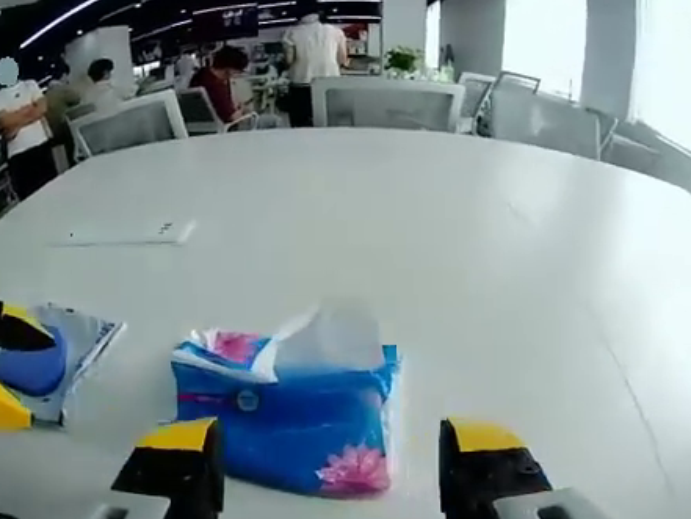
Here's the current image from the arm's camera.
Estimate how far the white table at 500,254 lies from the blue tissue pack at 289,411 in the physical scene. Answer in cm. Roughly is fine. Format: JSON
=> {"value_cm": 31}
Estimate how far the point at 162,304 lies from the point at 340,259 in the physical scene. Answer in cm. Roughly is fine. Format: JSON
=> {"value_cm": 19}
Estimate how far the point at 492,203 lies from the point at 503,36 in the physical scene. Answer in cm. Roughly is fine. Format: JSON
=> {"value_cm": 354}
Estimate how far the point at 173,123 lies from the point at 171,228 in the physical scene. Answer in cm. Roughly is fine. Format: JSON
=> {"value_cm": 73}
